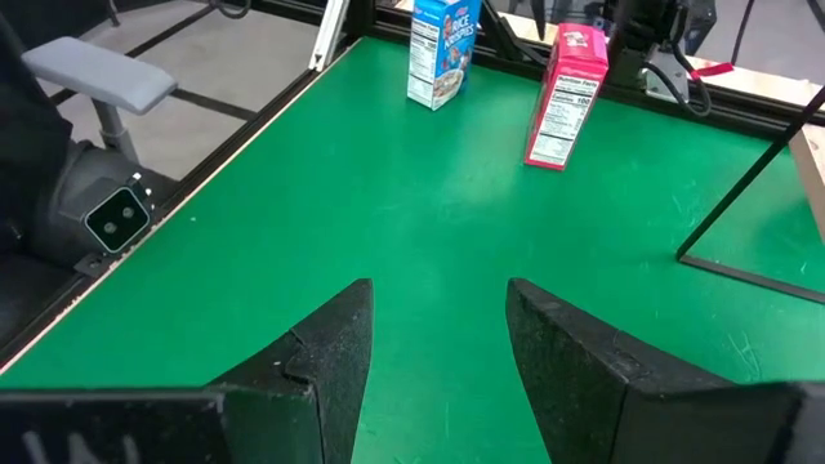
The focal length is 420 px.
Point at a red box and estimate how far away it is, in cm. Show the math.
Position in the image: (576, 65)
Edges: (547, 166), (589, 27)
Apparent size = √((589 − 547)² + (166 − 27)²) = 145 px
True size ≈ 13.3 cm
Depth = focal length × true size / apparent size = 420 × 13.3 / 145 = 38.5 cm
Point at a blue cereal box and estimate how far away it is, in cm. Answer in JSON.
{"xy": [445, 18], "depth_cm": 41.6}
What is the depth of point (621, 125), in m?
0.501
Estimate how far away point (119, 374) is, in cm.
28.5
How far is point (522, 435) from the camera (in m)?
0.275
